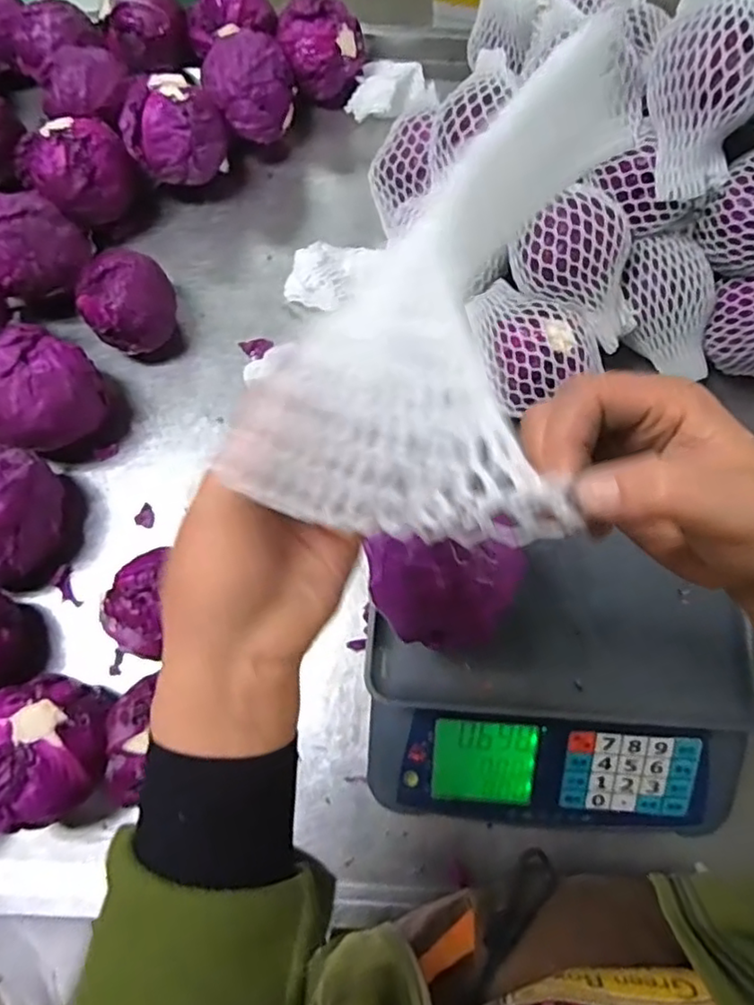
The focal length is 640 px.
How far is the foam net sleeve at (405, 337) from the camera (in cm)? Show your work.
Edges: (600, 10), (524, 544)
Physical size ≈ 21.2 cm
Size in pixels = √((600 - 524)² + (544 - 10)²) = 539 px
Depth = focal length × physical size / size in pixels = 640 × 21.2 / 539 = 25.2 cm
